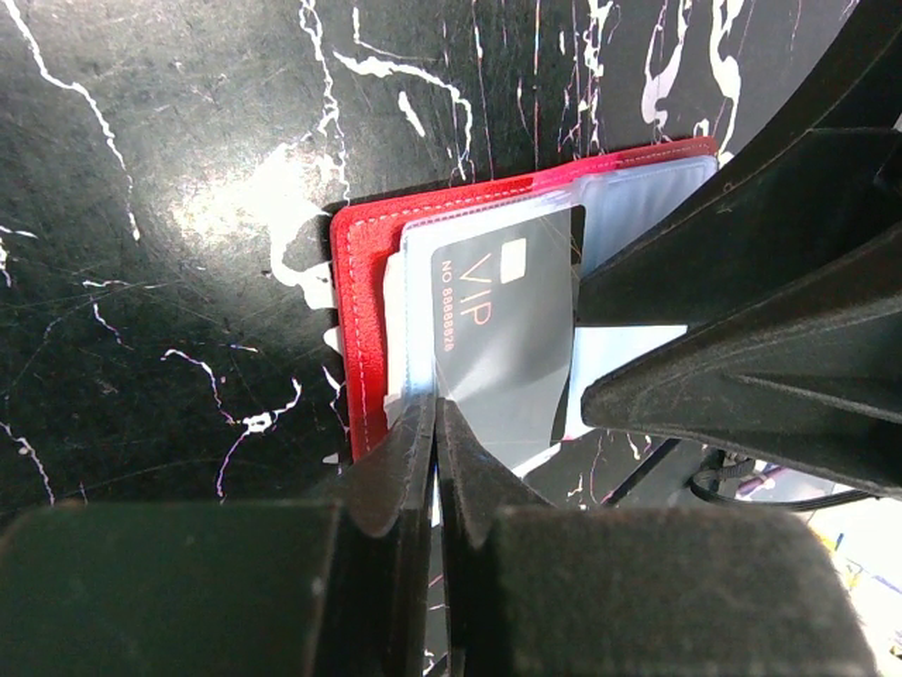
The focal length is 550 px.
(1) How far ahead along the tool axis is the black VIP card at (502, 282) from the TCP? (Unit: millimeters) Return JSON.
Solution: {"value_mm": 25}
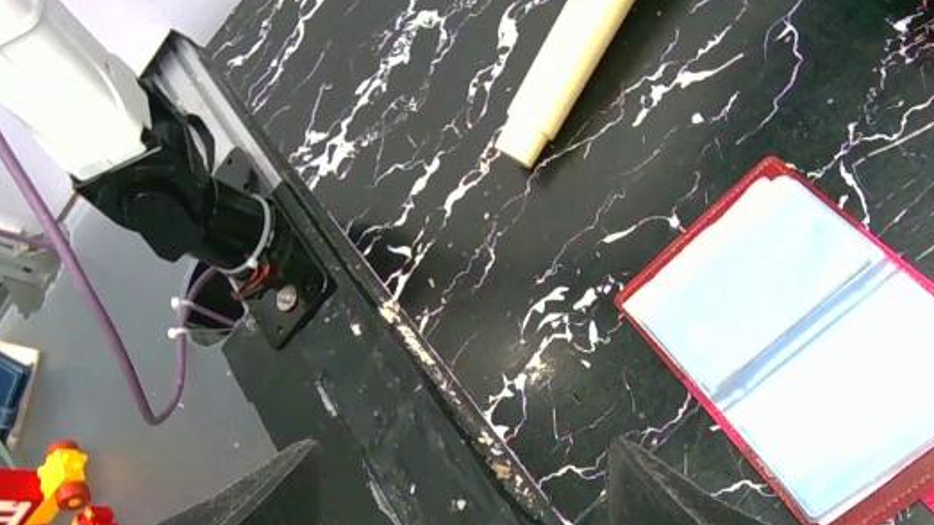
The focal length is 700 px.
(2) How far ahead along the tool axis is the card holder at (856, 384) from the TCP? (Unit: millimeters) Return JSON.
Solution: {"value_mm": 101}
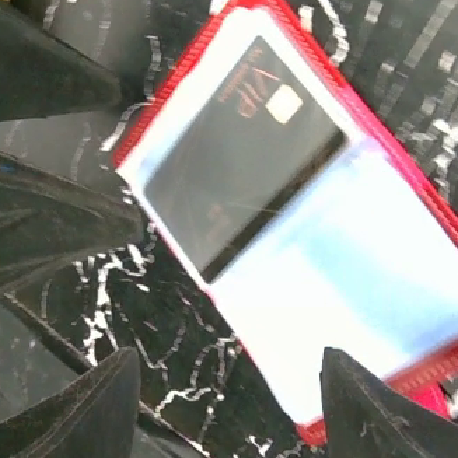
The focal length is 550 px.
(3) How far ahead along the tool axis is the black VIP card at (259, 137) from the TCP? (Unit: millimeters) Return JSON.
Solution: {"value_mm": 93}
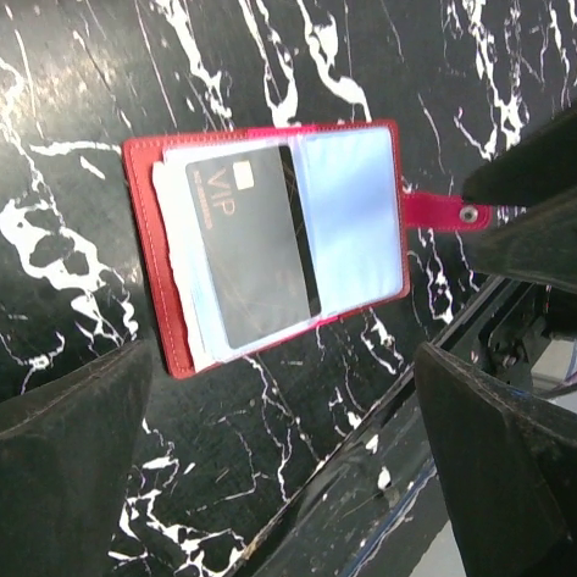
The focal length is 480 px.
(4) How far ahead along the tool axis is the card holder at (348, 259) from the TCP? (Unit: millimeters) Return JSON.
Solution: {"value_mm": 99}
